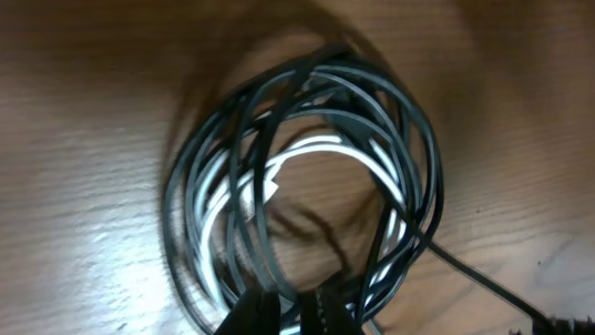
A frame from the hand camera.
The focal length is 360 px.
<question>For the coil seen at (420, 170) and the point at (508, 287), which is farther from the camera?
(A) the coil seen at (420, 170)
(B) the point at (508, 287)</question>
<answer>(B) the point at (508, 287)</answer>
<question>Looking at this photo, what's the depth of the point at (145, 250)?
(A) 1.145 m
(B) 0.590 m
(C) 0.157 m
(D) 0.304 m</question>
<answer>(C) 0.157 m</answer>
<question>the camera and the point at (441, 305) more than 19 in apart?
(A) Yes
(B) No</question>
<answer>(B) No</answer>
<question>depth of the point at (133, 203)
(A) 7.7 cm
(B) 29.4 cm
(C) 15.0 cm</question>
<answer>(C) 15.0 cm</answer>
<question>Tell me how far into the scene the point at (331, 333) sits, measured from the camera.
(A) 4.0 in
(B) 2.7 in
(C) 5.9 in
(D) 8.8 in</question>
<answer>(B) 2.7 in</answer>
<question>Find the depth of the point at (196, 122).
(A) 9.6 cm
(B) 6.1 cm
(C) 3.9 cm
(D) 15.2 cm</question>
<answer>(D) 15.2 cm</answer>
